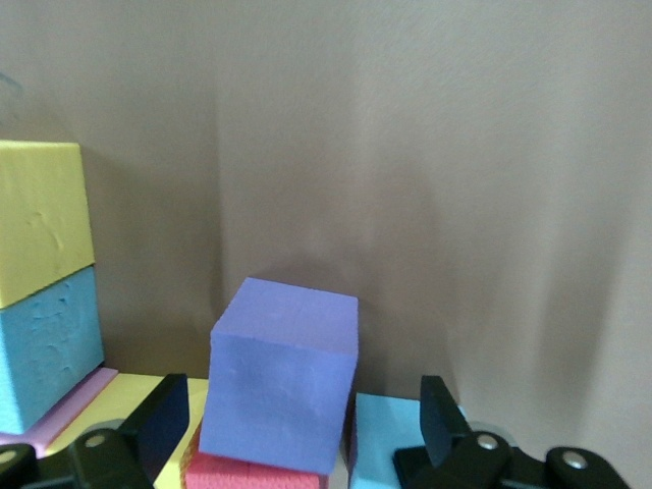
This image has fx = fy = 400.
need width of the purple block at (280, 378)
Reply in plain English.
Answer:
To grasp the purple block at (280, 378), the gripper must open about 55 mm.
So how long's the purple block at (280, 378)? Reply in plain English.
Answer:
In the real world, the longest dimension of the purple block at (280, 378) is about 80 mm.
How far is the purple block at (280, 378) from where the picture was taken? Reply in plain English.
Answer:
The photo places the purple block at (280, 378) at a depth of 151 mm.
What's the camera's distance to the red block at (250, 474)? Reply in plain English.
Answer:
The red block at (250, 474) sits 166 mm from the camera.
